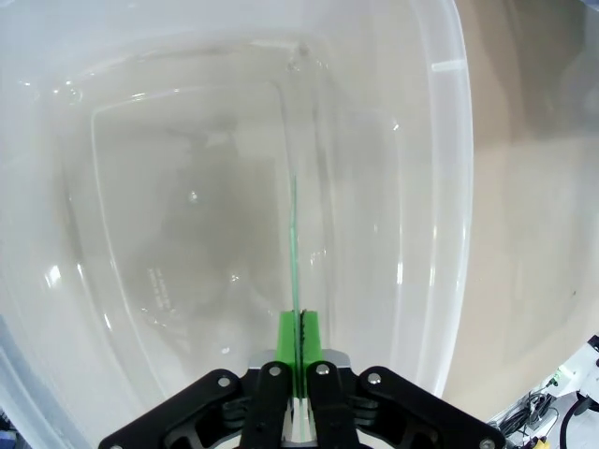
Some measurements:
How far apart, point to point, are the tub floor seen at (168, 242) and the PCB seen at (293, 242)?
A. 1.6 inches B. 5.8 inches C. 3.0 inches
C
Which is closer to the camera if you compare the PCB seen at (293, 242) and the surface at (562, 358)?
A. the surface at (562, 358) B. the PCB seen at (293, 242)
B
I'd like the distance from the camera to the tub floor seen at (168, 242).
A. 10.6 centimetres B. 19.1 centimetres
B
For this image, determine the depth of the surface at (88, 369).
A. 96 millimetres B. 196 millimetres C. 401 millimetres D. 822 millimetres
B
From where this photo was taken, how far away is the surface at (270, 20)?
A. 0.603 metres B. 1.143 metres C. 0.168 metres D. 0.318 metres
C
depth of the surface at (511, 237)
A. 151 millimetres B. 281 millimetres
B
